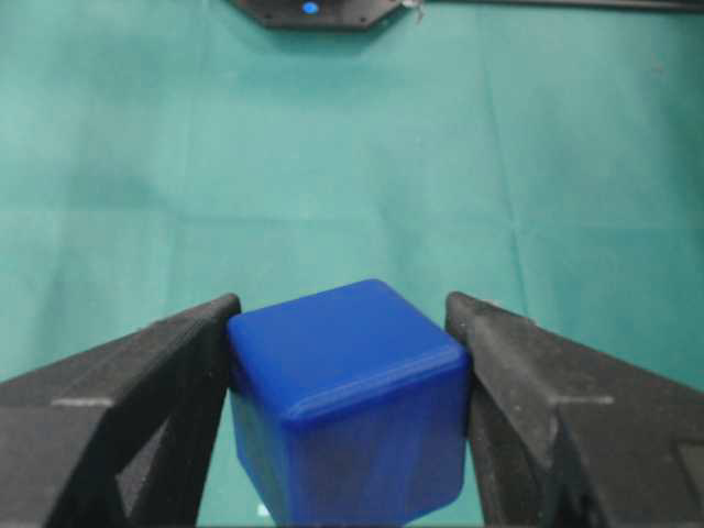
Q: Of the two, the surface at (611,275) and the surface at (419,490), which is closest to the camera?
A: The surface at (419,490) is nearer the lens.
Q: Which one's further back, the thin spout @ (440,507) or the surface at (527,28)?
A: I can't tell, because I don't see any thin spout.
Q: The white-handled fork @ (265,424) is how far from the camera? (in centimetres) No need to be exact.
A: No white-handled fork in view, so I can't say.
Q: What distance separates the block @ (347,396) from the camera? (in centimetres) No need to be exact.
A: It's 12 cm away.
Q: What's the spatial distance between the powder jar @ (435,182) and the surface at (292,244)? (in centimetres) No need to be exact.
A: This photo doesn't show any powder jar.
